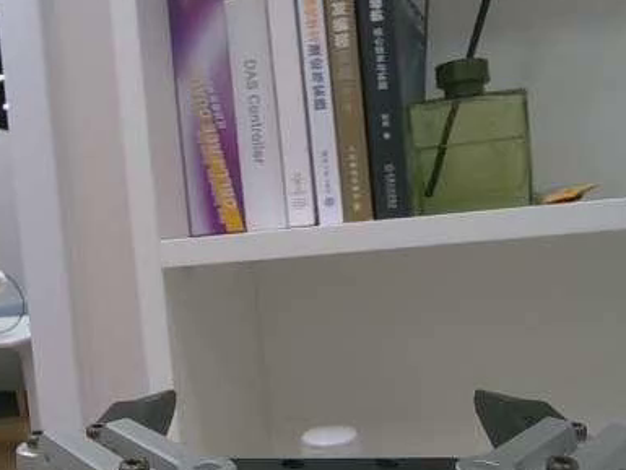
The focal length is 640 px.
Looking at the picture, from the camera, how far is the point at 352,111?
44.5cm

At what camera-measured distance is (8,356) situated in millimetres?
4177

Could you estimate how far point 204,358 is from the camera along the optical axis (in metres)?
0.475

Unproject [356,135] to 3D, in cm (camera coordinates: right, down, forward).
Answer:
(3.0, -6.8, 44.5)

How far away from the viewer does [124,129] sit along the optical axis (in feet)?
1.359

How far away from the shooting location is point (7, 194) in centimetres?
485.8

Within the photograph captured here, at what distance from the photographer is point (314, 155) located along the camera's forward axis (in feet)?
1.476

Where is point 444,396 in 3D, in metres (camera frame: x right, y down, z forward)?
(0.129, 0.158, 0.624)

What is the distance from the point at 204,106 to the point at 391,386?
0.333 metres

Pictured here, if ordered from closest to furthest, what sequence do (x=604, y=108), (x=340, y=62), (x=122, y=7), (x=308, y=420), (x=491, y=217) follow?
(x=491, y=217) < (x=122, y=7) < (x=340, y=62) < (x=604, y=108) < (x=308, y=420)

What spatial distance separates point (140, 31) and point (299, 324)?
334 mm

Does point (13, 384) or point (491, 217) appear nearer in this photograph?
point (491, 217)

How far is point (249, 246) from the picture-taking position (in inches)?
15.93

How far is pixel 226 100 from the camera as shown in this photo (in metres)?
0.465

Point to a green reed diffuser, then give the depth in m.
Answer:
(467, 152), 0.493 m

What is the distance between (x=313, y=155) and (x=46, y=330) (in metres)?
0.409

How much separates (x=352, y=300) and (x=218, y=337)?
16.8 cm

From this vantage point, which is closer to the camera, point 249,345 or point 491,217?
point 491,217
